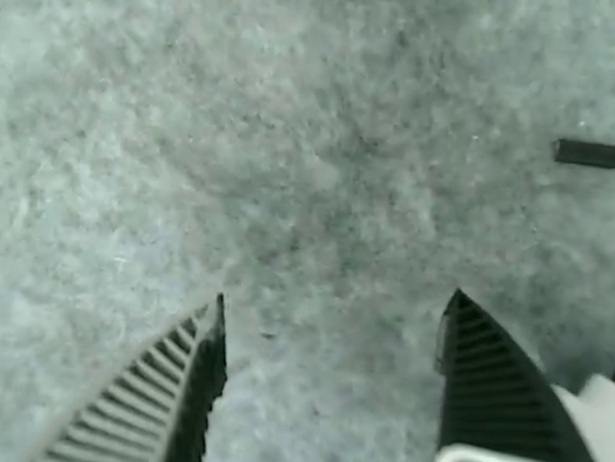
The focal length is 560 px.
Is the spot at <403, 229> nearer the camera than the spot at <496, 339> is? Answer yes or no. No
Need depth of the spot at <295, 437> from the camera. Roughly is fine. ~14cm
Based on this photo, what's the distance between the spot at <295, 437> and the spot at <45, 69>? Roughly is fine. ~11cm
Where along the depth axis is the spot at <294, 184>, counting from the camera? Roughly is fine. ~14cm
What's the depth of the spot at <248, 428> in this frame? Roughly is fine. ~14cm
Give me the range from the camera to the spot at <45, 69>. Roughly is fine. ~14cm
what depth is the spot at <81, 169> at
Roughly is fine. ~14cm
